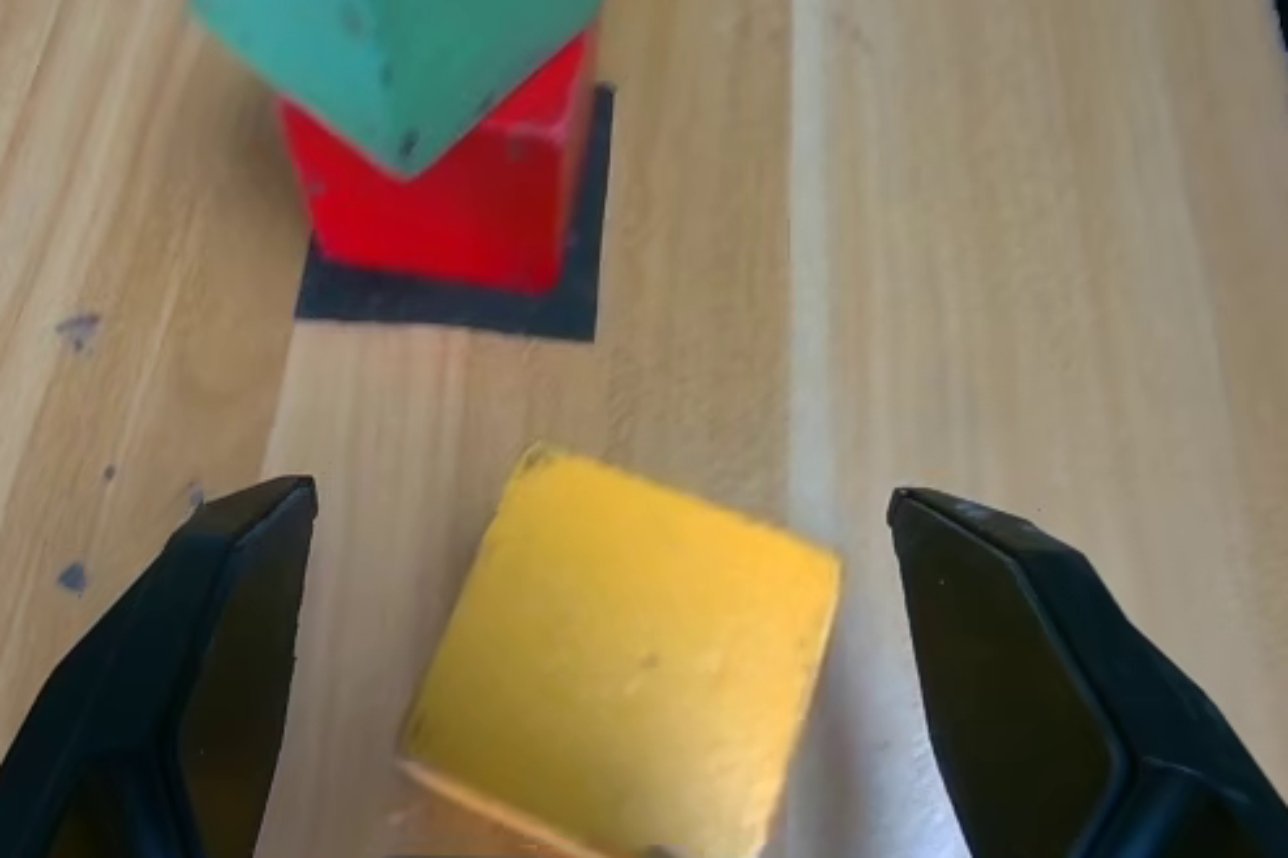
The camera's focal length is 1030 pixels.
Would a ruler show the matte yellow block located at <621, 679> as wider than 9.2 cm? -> nope
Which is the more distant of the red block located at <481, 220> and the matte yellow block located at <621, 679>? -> red block
